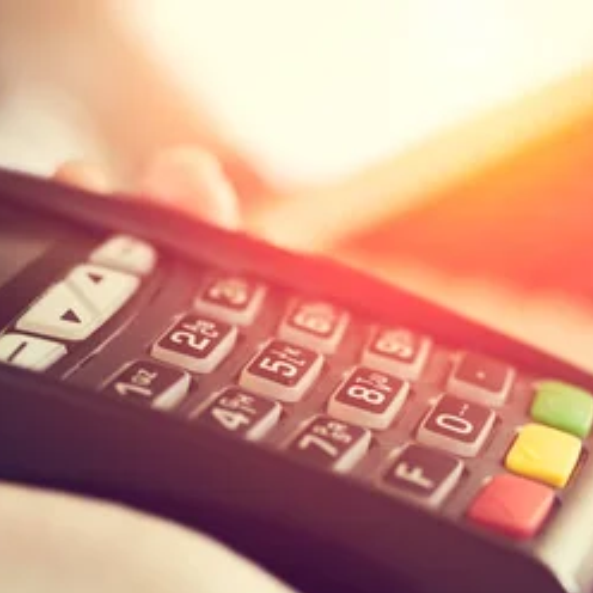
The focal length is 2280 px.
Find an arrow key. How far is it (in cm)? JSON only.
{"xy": [60, 316], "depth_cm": 33.1}
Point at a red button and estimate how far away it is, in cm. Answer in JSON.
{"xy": [512, 505], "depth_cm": 31.9}
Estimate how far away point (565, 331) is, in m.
0.45
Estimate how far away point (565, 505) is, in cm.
32.7
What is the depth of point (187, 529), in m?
0.30
